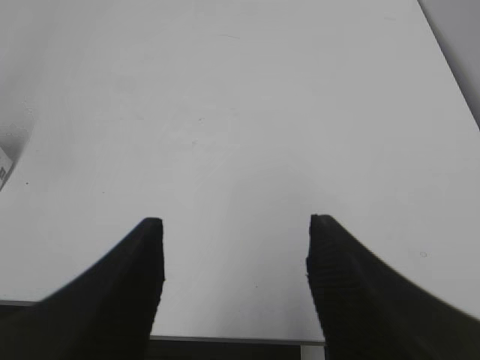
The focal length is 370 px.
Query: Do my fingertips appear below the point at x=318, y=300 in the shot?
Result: No.
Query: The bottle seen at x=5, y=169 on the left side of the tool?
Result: Yes
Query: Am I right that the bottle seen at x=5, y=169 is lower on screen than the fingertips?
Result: No.
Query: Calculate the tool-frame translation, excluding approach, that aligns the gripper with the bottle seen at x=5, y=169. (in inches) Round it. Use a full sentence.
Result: The sideways and vertical offset from the gripper's axis to the bottle seen at x=5, y=169 is 10 in to the left and 4 in down.
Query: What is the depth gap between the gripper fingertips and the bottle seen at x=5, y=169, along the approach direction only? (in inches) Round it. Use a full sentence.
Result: Along the tool axis, the bottle seen at x=5, y=169 sits beyond the tool tip by 10 in.
